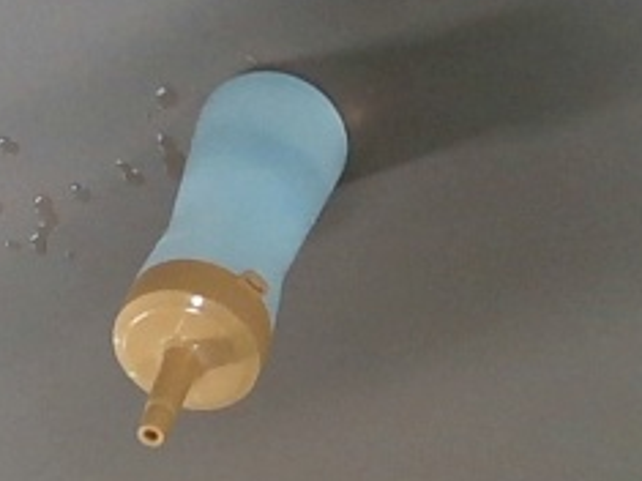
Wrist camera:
Input: Measure the width of the bottle at column 195, row 326 from the image. Tell me briefly.
Output: About 0.047 meters.
Input: How far does the bottle at column 195, row 326 lie from the point of view of this shot? Tell me briefly.
Output: 0.357 meters, roughly.
